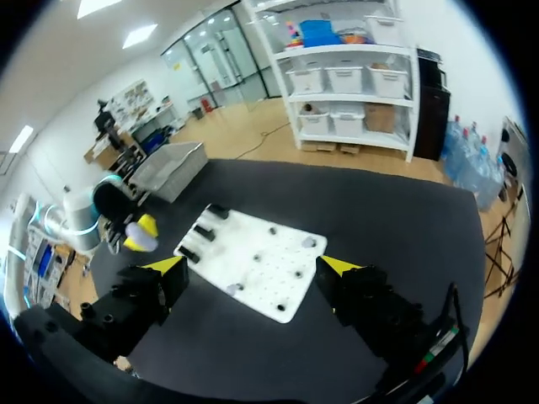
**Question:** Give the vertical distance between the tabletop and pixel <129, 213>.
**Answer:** It's 15.4 centimeters up.

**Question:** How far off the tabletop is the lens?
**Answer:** It's 28.6 centimeters up.

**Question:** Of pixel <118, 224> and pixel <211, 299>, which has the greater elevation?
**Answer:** It's pixel <118, 224>.

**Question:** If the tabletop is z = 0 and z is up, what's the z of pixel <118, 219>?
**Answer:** Its height is 16.1 centimeters.

